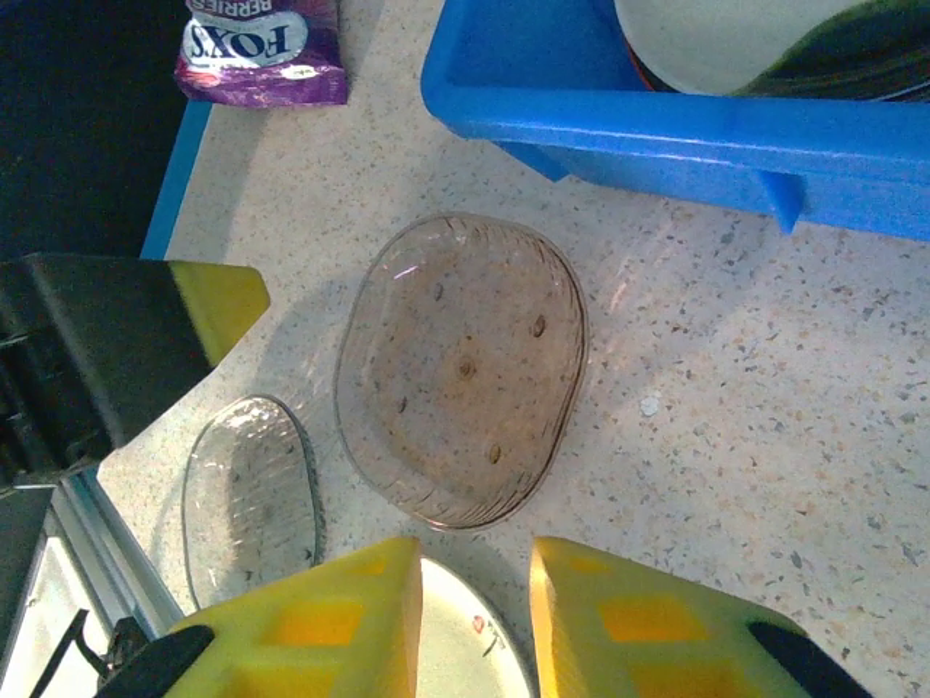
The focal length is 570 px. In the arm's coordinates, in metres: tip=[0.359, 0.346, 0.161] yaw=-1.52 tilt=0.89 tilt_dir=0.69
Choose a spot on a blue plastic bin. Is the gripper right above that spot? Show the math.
Blue plastic bin: at (531, 76)
Where the gripper would land: (710, 516)
Offset right in the picture ≈ -0.032 m
Offset up in the picture ≈ 0.161 m
Picture right, in the arm's axes = (cos(yaw), sin(yaw)) = (cos(-1.52), sin(-1.52)) = (0.051, -0.999)
Picture up, in the arm's axes = (-sin(yaw), cos(yaw)) = (0.999, 0.051)
Move = offset right * picture right + offset up * picture up = -0.032 * (0.051, -0.999) + 0.161 * (0.999, 0.051) = (0.159, 0.040) m
Target = tip + move = (0.359, 0.346) + (0.159, 0.040) = (0.518, 0.386) m
Length of the move = sqrt(0.159^2 + 0.040^2) = 0.164 m
Lined up (within 0.02 m)? 0.164 >= 0.02, so no
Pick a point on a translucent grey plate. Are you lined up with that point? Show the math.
Translucent grey plate: at (250, 508)
Where the gripper would land: (710, 516)
Offset right in the picture ≈ -0.289 m
Offset up in the picture ≈ -0.003 m
Picture right, in the arm's axes = (cos(yaw), sin(yaw)) = (cos(-1.52), sin(-1.52)) = (0.051, -0.999)
Picture up, in the arm's axes = (-sin(yaw), cos(yaw)) = (0.999, 0.051)
Move = offset right * picture right + offset up * picture up = -0.289 * (0.051, -0.999) + (-0.003) * (0.999, 0.051) = (-0.018, 0.289) m
Target = tip + move = (0.359, 0.346) + (-0.018, 0.289) = (0.341, 0.635) m
Length of the move = sqrt((-0.018)^2 + 0.289^2) = 0.290 m
Lined up (within 0.02 m)? 0.290 >= 0.02, so no
